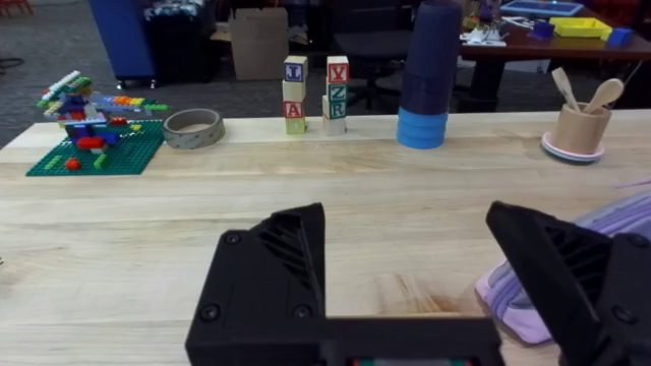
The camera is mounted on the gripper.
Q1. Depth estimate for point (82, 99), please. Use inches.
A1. Looks like 21 inches.

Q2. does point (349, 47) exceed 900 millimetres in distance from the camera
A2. Yes

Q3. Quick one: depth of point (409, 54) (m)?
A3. 0.52 metres.

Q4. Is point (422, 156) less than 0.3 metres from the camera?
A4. No

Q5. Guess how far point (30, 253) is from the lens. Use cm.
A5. It's about 40 centimetres away.

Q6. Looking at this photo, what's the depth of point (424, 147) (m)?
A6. Roughly 0.56 metres from the viewpoint.

